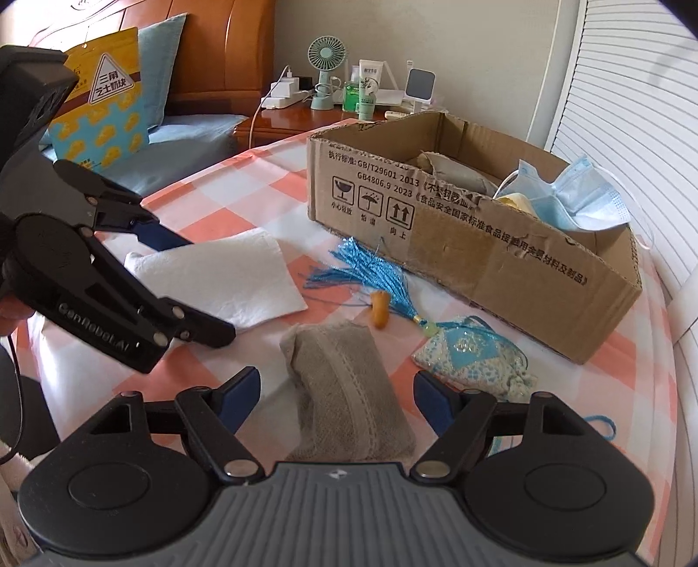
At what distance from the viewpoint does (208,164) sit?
63.2 cm

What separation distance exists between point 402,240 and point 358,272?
0.04 metres

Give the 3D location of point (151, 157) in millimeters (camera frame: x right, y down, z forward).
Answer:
(-409, -314, 587)

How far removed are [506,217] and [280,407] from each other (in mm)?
162

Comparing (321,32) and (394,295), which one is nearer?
(394,295)

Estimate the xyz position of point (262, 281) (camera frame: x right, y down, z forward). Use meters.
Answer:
(-0.050, -0.012, 0.214)

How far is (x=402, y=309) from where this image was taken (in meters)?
0.21

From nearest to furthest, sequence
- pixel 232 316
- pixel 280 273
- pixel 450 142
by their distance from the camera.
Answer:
pixel 232 316, pixel 280 273, pixel 450 142

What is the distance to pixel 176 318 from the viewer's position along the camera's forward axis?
14.1 centimetres

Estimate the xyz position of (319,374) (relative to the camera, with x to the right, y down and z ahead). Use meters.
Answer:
(-0.008, 0.036, 0.152)

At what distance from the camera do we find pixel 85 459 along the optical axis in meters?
0.05

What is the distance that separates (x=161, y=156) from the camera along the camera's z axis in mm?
588

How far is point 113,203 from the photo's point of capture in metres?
0.16

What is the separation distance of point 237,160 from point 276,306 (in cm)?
26.2

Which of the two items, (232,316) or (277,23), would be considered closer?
(232,316)

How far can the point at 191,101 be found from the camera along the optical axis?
0.79 meters

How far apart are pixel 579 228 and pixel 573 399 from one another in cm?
15.6

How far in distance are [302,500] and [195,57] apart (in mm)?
1068

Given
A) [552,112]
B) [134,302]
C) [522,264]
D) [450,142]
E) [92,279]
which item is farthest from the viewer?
[552,112]

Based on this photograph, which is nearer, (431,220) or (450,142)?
(431,220)

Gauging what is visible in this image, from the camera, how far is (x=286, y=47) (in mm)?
804

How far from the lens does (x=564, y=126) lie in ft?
2.15

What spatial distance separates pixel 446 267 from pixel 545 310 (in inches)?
2.91
